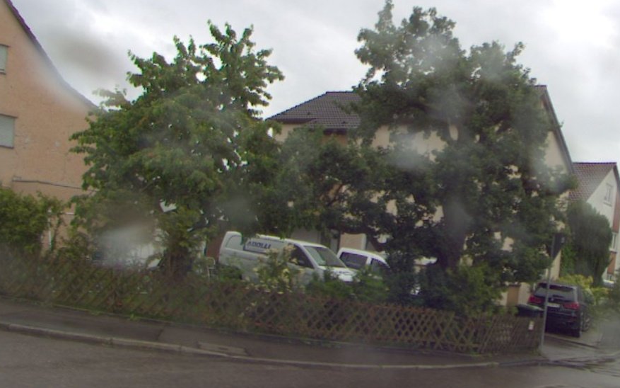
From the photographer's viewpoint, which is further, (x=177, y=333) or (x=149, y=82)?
(x=149, y=82)

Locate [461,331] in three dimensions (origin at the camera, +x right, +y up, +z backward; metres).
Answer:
(3.16, -2.75, -14.12)

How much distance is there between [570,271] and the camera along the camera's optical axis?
32.2m

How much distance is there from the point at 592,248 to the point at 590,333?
772 centimetres

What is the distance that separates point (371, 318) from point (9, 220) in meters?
6.84

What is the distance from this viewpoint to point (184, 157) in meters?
16.2

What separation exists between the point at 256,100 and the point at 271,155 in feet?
15.1

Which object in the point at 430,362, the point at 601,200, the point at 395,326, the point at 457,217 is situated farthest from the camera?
the point at 601,200

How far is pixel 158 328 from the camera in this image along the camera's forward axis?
12.0 metres

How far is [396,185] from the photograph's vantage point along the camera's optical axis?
15254mm

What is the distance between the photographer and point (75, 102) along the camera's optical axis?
100ft

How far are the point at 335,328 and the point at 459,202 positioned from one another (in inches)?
149

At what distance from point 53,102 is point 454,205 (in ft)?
68.6

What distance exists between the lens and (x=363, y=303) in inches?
526

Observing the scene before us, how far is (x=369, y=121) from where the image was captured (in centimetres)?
1737

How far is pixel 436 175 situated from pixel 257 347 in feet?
17.1

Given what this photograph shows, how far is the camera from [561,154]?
30991 millimetres

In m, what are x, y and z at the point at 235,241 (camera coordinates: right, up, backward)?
(-2.46, -1.58, -23.81)

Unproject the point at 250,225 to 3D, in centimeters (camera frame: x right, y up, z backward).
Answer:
(-147, -80, -1819)

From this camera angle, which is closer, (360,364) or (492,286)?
(360,364)

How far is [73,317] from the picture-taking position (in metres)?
12.1

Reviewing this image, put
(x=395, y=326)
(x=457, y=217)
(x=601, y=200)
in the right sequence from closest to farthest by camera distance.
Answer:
(x=395, y=326), (x=457, y=217), (x=601, y=200)

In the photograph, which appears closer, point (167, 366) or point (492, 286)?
point (167, 366)
